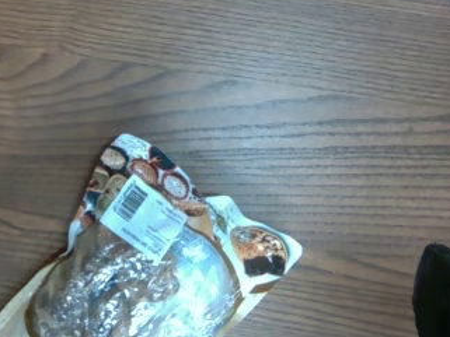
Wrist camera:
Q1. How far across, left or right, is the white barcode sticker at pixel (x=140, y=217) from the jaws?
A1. 2cm left

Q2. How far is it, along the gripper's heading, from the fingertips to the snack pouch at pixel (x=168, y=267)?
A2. around 15cm

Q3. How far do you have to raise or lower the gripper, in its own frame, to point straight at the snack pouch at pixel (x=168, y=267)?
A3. 16cm down

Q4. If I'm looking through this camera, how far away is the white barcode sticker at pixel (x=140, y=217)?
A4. around 31cm

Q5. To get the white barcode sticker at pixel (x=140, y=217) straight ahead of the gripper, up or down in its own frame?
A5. down

